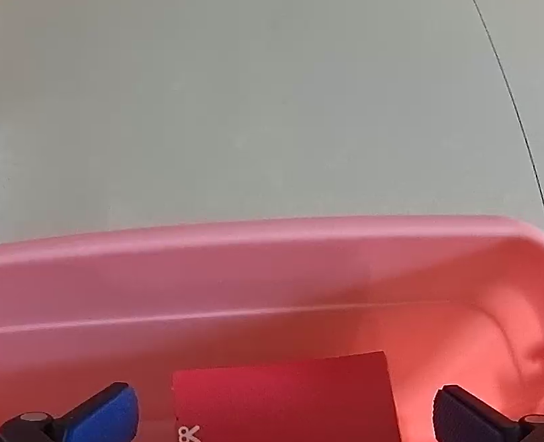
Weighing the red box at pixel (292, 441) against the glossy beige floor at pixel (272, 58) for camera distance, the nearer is the red box.
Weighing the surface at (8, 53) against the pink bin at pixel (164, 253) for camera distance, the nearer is the pink bin at pixel (164, 253).
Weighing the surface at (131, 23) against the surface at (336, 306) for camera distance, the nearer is the surface at (336, 306).
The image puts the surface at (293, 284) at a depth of 143 millimetres.
